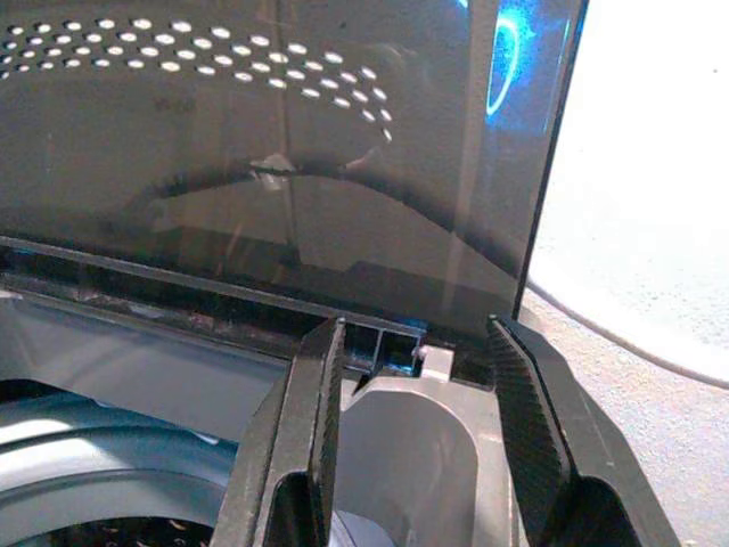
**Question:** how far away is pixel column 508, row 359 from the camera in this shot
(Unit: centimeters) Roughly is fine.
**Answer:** 10 centimeters

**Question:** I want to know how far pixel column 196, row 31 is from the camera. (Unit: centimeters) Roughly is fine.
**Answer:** 22 centimeters

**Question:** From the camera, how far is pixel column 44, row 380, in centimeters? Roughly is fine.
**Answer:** 29 centimeters

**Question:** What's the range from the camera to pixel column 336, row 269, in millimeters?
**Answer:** 229 millimeters

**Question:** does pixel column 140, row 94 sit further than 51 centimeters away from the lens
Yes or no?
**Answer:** No

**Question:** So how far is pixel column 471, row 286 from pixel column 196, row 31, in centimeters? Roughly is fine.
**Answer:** 18 centimeters

